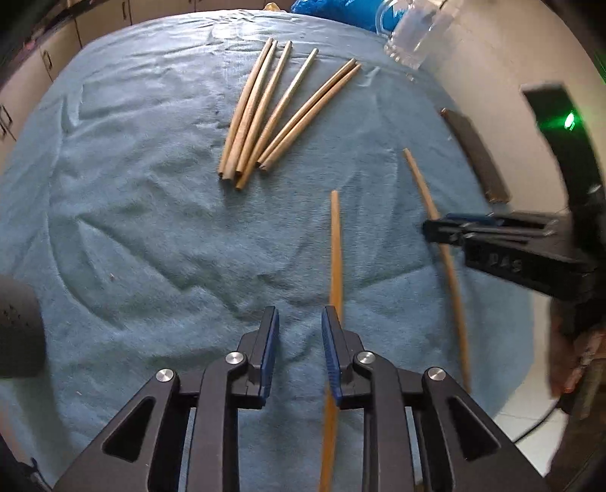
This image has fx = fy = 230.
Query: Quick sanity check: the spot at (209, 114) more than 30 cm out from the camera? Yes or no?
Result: no
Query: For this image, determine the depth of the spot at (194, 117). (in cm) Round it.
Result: 15 cm
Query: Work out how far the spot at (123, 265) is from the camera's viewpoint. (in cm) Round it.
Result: 11 cm
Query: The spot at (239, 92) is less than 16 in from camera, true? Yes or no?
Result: yes
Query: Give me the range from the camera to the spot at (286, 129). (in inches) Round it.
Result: 6 in
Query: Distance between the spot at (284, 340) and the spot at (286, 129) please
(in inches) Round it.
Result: 6 in
